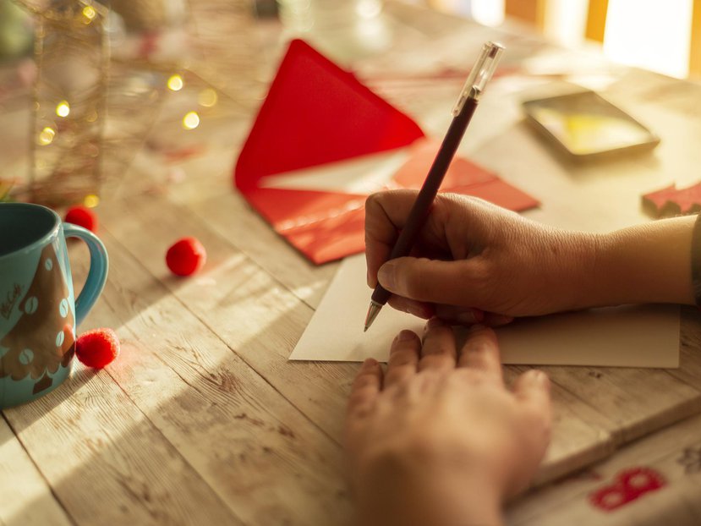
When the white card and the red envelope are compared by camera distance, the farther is the red envelope.
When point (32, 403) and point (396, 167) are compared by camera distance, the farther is point (396, 167).
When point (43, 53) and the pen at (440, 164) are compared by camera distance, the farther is point (43, 53).
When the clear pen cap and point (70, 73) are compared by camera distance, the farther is point (70, 73).
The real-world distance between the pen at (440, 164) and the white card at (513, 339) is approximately 8.7 centimeters.
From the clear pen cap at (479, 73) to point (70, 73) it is 33.9 centimeters.
